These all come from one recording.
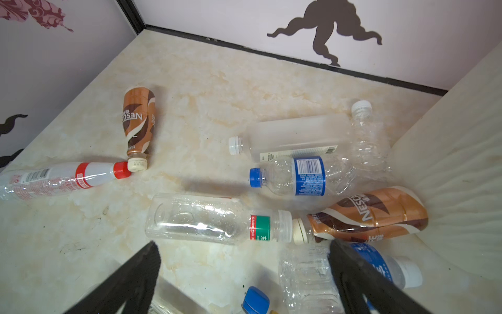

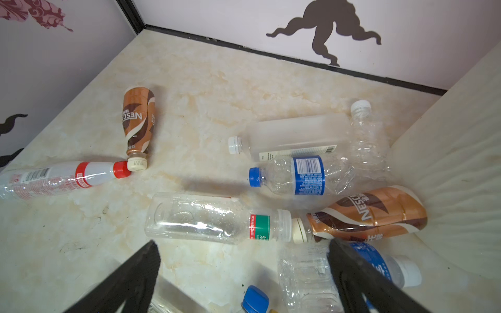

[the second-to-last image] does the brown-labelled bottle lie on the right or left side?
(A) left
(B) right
B
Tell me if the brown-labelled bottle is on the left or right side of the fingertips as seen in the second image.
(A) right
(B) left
A
